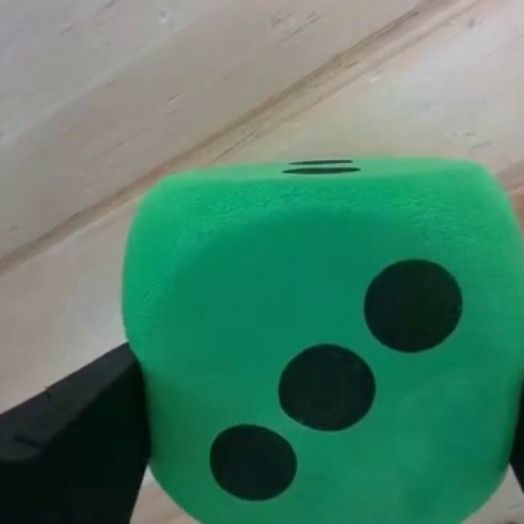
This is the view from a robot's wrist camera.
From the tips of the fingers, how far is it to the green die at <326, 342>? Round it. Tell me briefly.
The separation between the fingertips and the green die at <326, 342> measures 1 inch.
